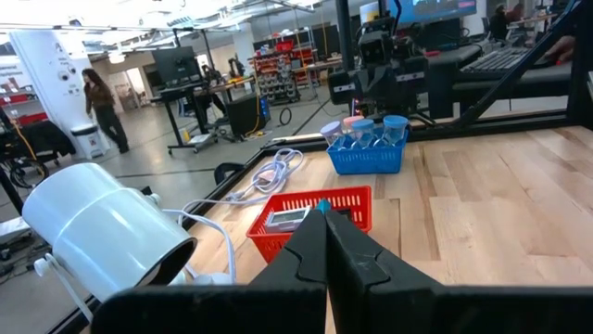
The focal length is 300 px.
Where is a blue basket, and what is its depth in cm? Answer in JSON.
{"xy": [375, 160], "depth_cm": 58.6}
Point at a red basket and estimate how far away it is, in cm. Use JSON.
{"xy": [353, 198], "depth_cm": 43.6}
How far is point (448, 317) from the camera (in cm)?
3.7
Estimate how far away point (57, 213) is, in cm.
29.4
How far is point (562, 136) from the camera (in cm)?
58.5
